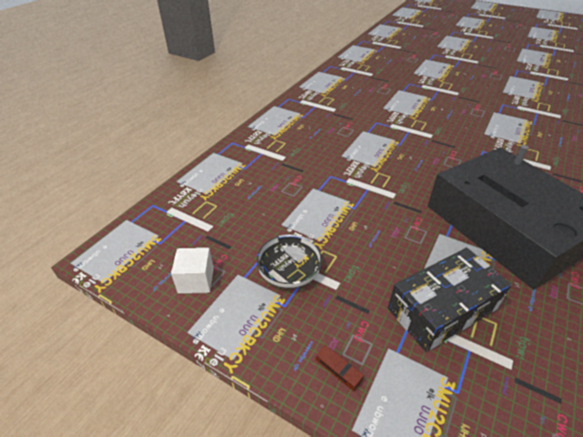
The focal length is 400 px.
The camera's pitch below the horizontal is 43 degrees.
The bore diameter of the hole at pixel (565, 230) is 0.031 metres.
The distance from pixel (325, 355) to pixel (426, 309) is 0.137 metres.
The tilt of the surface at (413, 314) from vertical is 0 degrees.
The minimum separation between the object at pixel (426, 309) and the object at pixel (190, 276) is 0.256 metres.
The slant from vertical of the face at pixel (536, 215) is 90 degrees.
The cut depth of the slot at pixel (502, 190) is 0.013 metres.
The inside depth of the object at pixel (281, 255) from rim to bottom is 0.025 metres.
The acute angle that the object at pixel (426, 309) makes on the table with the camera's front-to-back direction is 61 degrees.
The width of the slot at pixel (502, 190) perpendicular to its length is 0.018 metres.
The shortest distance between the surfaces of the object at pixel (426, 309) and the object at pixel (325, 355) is 0.093 metres.
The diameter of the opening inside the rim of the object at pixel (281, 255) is 0.092 metres.
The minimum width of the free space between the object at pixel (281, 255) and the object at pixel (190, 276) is 0.069 metres.
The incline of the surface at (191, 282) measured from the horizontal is 90 degrees.
